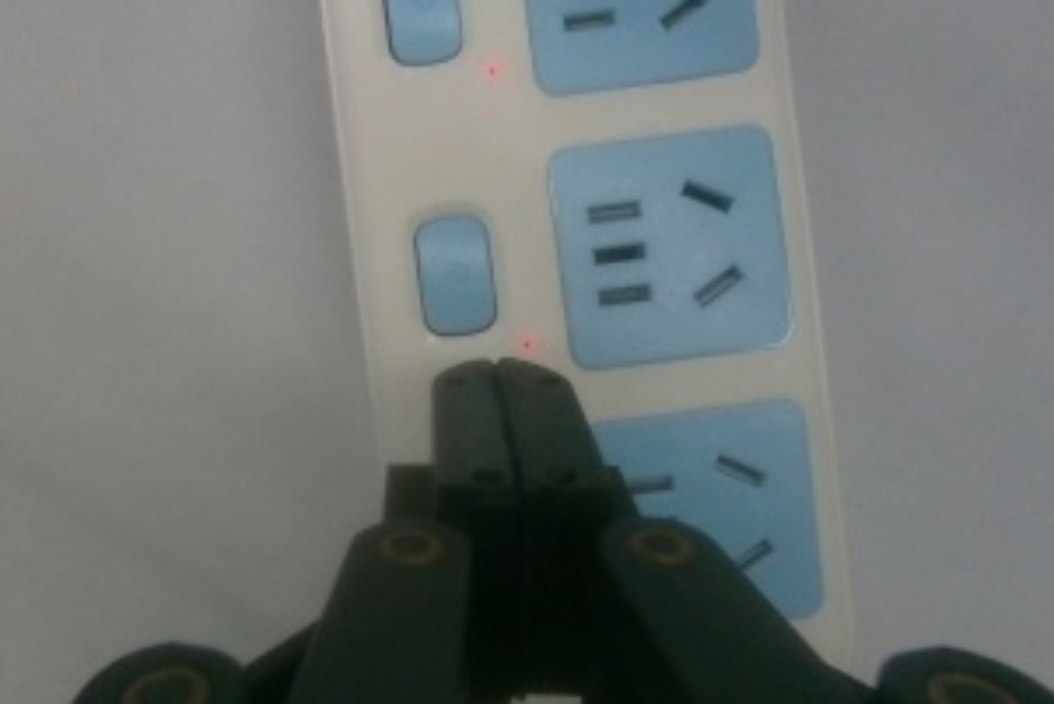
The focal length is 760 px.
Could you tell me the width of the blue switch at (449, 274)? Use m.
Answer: Roughly 0.011 meters.
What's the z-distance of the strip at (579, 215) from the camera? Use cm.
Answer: Maybe 11.6 centimeters.
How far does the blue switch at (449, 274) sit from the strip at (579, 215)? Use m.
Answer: 0.022 meters or so.
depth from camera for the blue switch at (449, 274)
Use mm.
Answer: It's roughly 118 millimeters from the lens.
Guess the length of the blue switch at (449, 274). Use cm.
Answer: I make the blue switch at (449, 274) about 1.9 centimeters.
